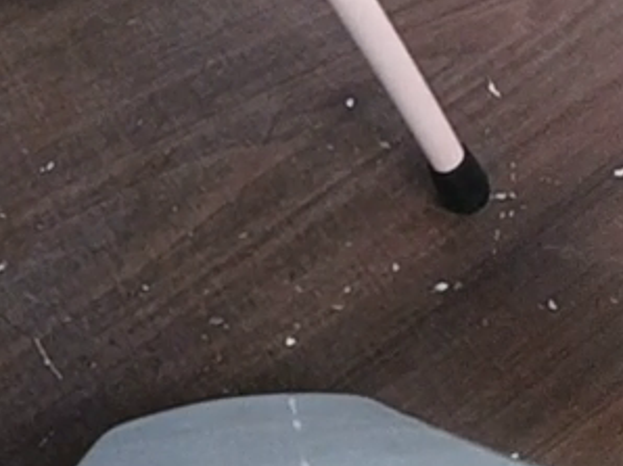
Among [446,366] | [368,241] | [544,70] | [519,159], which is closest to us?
[446,366]

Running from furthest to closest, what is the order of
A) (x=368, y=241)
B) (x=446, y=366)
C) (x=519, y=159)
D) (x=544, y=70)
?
1. (x=544, y=70)
2. (x=519, y=159)
3. (x=368, y=241)
4. (x=446, y=366)

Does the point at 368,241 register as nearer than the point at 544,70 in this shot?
Yes

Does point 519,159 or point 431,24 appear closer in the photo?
point 519,159

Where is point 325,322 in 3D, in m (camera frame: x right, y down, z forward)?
(0.005, 0.033, 0.255)

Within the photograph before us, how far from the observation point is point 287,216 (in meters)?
0.274

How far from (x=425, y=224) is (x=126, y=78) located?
145 mm

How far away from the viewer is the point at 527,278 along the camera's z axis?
0.267 meters

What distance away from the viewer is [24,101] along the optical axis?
29.4cm

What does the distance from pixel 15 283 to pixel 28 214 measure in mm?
30

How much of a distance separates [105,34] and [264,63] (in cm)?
7.8

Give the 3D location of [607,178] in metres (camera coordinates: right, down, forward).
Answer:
(0.129, -0.024, 0.290)

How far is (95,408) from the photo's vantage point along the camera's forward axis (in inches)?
9.29

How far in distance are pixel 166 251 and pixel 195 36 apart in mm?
109

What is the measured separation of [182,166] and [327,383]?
10.6 cm

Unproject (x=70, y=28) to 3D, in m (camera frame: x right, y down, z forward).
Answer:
(-0.115, -0.099, 0.314)

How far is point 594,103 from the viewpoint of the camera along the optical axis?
0.309 m

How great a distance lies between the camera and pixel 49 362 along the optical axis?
24.2 cm

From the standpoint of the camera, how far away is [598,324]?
26.0 centimetres

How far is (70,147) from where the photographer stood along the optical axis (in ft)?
0.931

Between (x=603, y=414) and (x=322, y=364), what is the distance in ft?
0.353

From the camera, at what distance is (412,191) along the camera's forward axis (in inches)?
11.08
